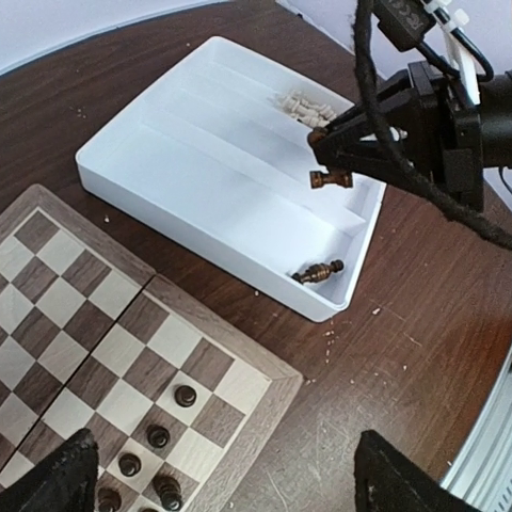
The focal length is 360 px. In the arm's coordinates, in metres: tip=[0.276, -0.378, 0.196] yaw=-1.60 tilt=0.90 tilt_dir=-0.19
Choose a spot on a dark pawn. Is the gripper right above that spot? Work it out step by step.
Dark pawn: at (185, 395)
Spot straight below the gripper: (182, 438)
Gap right in the picture ≈ 0.001 m
Gap up in the picture ≈ 0.031 m
Picture right, in the arm's axes = (cos(yaw), sin(yaw)) = (cos(-1.60), sin(-1.60)) = (-0.029, -1.000)
Picture up, in the arm's axes = (-sin(yaw), cos(yaw)) = (1.000, -0.029)
Move = gap right * picture right + gap up * picture up = 0.001 * (-0.029, -1.000) + 0.031 * (1.000, -0.029) = (0.031, -0.002) m
Goal = tip + move = (0.276, -0.378) + (0.031, -0.002) = (0.307, -0.380) m
Distance to move = sqrt(0.031^2 + (-0.002)^2) = 0.031 m
Lined up (within 0.02 m)? 0.031 >= 0.02, so no
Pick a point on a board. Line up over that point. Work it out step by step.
Board: at (51, 335)
Spot straight below the gripper: (182, 438)
Gap right in the picture ≈ -0.101 m
Gap up in the picture ≈ 0.066 m
Picture right, in the arm's axes = (cos(yaw), sin(yaw)) = (cos(-1.60), sin(-1.60)) = (-0.029, -1.000)
Picture up, in the arm's axes = (-sin(yaw), cos(yaw)) = (1.000, -0.029)
Move = gap right * picture right + gap up * picture up = -0.101 * (-0.029, -1.000) + 0.066 * (1.000, -0.029) = (0.069, 0.099) m
Goal = tip + move = (0.276, -0.378) + (0.069, 0.099) = (0.345, -0.279) m
Distance to move = sqrt(0.069^2 + 0.099^2) = 0.121 m
Lined up before moving (within 0.02 m)? 0.121 >= 0.02, so no
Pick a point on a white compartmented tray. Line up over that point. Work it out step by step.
White compartmented tray: at (201, 159)
Spot straight below the gripper: (182, 438)
Gap right in the picture ≈ 0.006 m
Gap up in the picture ≈ 0.264 m
Picture right, in the arm's axes = (cos(yaw), sin(yaw)) = (cos(-1.60), sin(-1.60)) = (-0.029, -1.000)
Picture up, in the arm's axes = (-sin(yaw), cos(yaw)) = (1.000, -0.029)
Move = gap right * picture right + gap up * picture up = 0.006 * (-0.029, -1.000) + 0.264 * (1.000, -0.029) = (0.264, -0.014) m
Goal = tip + move = (0.276, -0.378) + (0.264, -0.014) = (0.540, -0.392) m
Distance to move = sqrt(0.264^2 + (-0.014)^2) = 0.264 m
Lined up before moving (within 0.02 m)? 0.264 >= 0.02, so no
